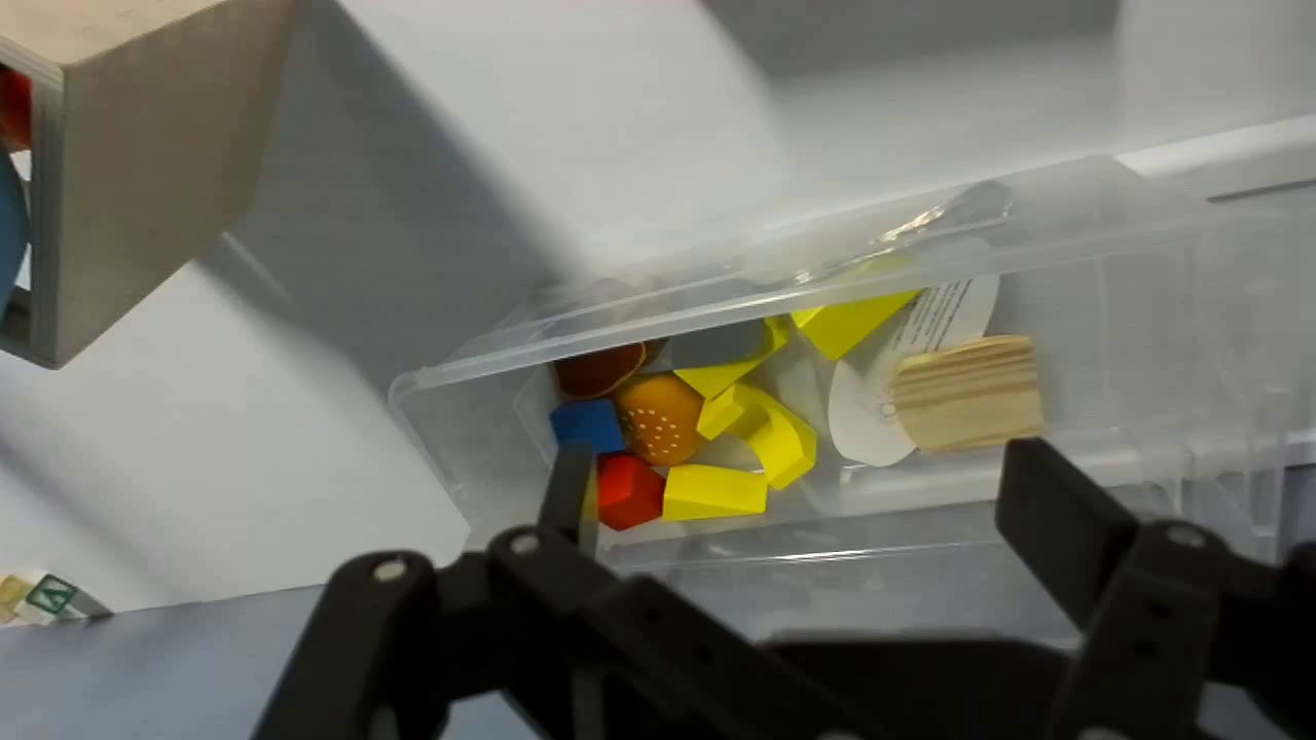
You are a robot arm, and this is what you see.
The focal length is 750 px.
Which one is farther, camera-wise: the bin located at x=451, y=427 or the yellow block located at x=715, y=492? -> That's the yellow block.
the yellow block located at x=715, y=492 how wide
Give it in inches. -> That'd be about 1 inch.
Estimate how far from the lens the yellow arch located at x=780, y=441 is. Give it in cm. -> It's roughly 40 centimetres from the lens.
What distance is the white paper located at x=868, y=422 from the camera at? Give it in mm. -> It's 417 millimetres away.
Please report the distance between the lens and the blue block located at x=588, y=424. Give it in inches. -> That's 16 inches.
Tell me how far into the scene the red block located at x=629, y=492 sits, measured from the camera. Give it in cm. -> 41 centimetres from the camera.
